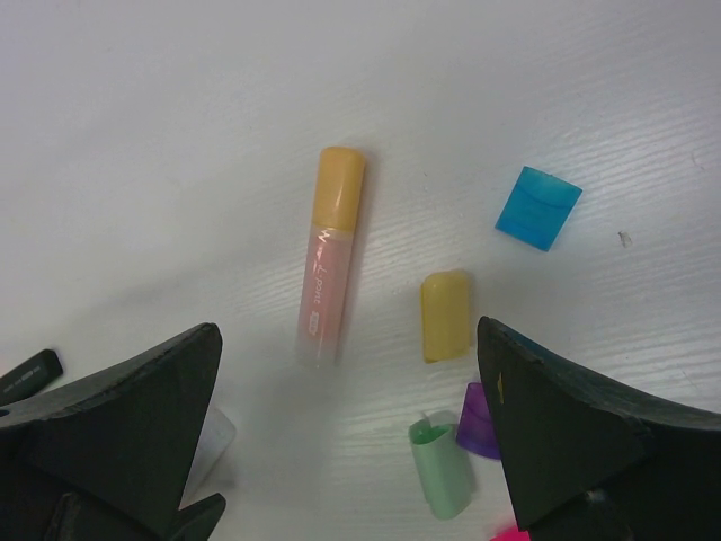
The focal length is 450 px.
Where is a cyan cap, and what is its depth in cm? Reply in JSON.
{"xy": [542, 200], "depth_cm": 19.0}
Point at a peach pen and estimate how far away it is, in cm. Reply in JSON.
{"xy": [341, 168], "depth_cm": 21.8}
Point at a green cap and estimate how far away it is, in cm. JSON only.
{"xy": [442, 461], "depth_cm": 21.0}
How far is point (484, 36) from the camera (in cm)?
20.4
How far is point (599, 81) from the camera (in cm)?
18.9
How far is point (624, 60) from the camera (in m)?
0.18
